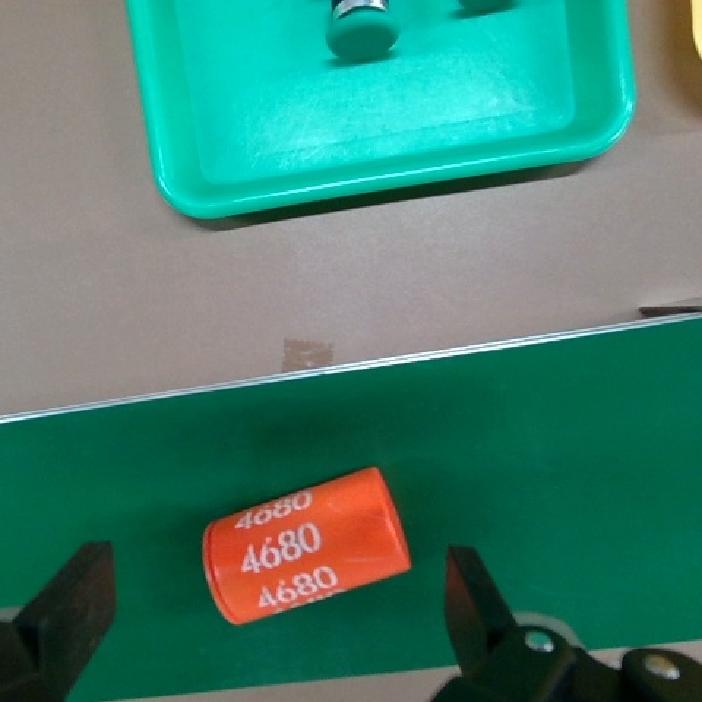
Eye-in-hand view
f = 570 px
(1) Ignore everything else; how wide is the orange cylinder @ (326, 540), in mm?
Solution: The orange cylinder @ (326, 540): about 44 millimeters.
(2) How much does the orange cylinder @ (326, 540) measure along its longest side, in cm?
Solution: 8.4 centimeters.
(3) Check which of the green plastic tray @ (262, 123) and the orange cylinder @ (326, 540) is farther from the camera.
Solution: The green plastic tray sits farther back.
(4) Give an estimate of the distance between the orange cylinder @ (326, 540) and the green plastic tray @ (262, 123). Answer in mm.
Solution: Roughly 229 millimeters in a straight line.
